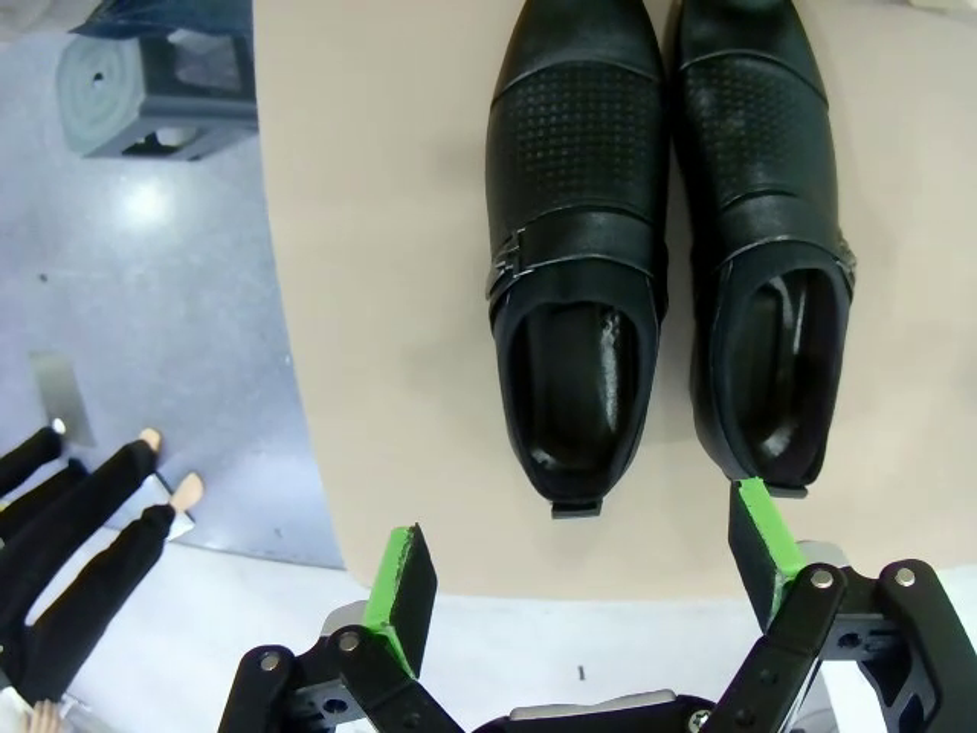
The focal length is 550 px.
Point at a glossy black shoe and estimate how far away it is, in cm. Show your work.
Pixel: (577, 138)
Endpoints: (492, 258), (666, 258)
Span in pixels = 666 - 492 = 174 px
Real span ≈ 7.5 cm
Depth = focal length × real span / span in pixels = 550 × 7.5 / 174 = 23.7 cm
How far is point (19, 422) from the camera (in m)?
1.769
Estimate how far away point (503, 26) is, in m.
0.257
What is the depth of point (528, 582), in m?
0.399
